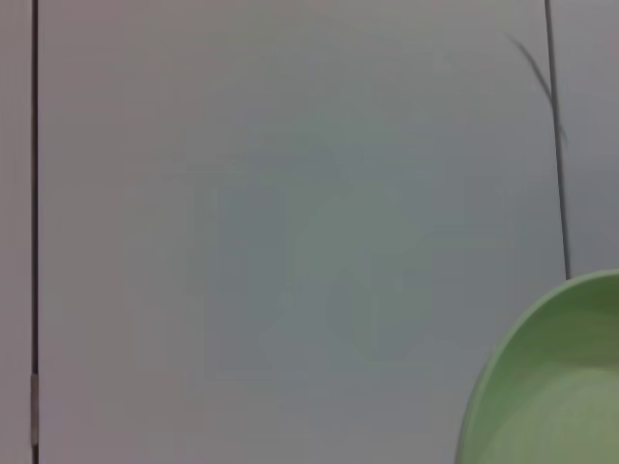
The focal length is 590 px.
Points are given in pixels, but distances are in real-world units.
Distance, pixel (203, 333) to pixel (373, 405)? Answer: approximately 5.5 in
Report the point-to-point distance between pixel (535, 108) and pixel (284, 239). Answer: approximately 9.7 in
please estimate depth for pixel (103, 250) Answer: approximately 16.0 in
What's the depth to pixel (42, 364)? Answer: approximately 15.5 in
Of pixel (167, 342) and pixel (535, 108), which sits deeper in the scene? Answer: pixel (535, 108)
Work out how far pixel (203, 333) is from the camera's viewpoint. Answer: approximately 16.5 in
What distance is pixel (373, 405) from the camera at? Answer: approximately 17.5 in
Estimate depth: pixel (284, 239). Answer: approximately 17.3 in
